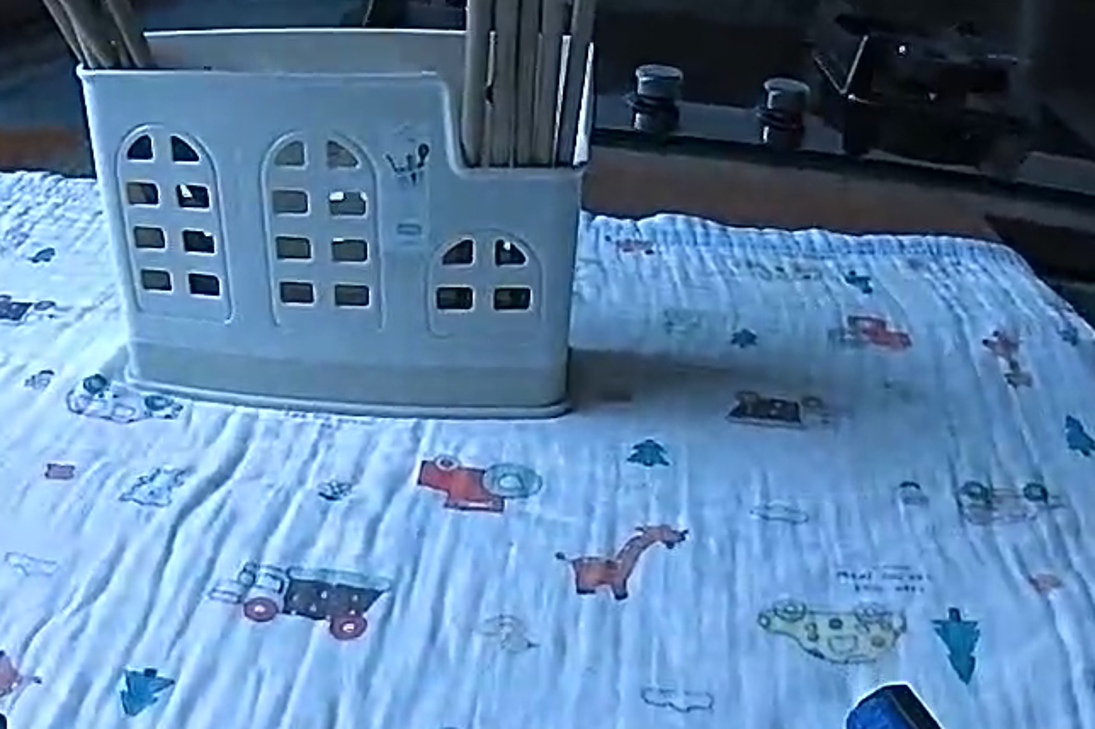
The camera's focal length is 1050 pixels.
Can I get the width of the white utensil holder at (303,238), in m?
0.186 m
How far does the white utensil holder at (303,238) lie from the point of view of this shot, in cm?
39.3 cm
